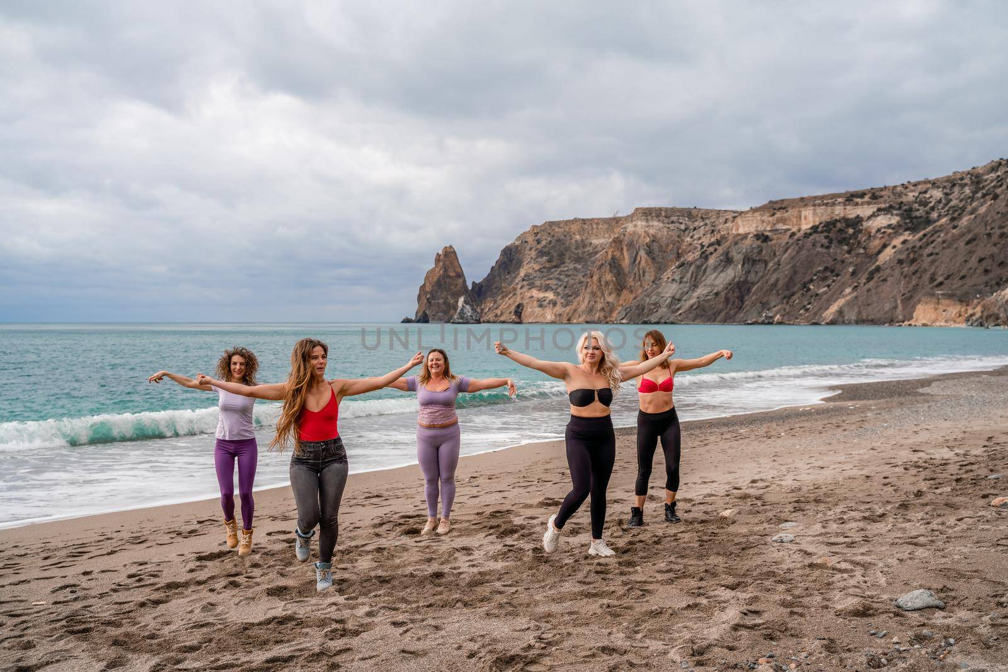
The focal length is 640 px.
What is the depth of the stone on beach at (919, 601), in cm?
378.9
